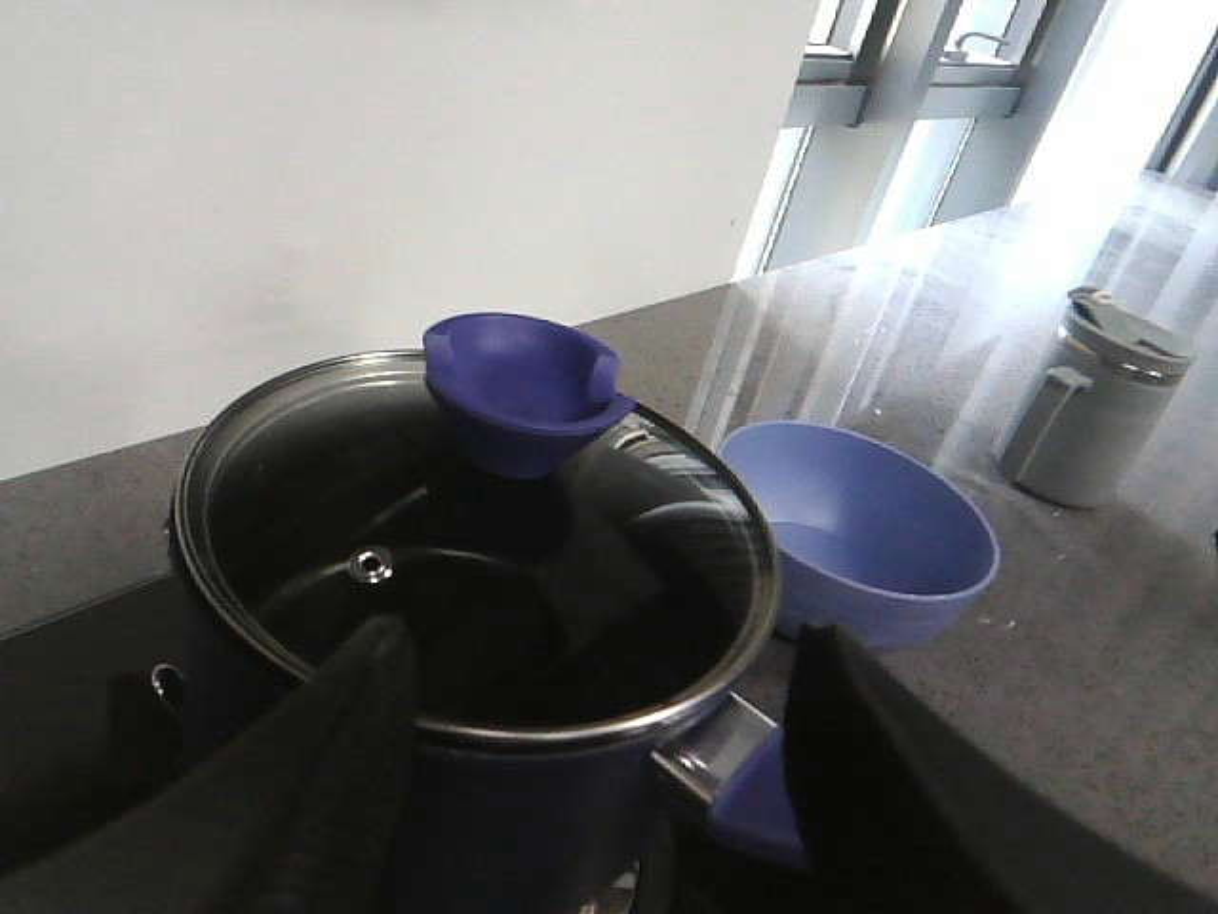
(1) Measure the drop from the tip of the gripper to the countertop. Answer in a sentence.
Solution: The fingertips are 226 mm off the countertop.
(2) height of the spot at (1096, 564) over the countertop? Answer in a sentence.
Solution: Measured up from the countertop, the spot at (1096, 564) is at 0 mm.
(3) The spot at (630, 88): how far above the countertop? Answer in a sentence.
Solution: The spot at (630, 88) is 179 mm above the countertop.
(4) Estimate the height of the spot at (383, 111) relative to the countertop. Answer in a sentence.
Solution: The spot at (383, 111) is 168 mm above the countertop.
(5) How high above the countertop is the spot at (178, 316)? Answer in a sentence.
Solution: The spot at (178, 316) is 70 mm above the countertop.
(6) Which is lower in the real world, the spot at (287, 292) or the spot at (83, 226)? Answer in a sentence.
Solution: The one that's lower is the spot at (287, 292).
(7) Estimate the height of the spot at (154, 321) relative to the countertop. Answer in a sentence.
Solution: Measured up from the countertop, the spot at (154, 321) is at 69 mm.
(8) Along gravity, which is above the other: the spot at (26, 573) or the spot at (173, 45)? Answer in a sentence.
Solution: Of the spot at (26, 573) and the spot at (173, 45), the spot at (173, 45) is higher.
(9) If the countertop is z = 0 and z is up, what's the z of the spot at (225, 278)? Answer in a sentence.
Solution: Relative to the countertop, the height of the spot at (225, 278) is 87 mm.
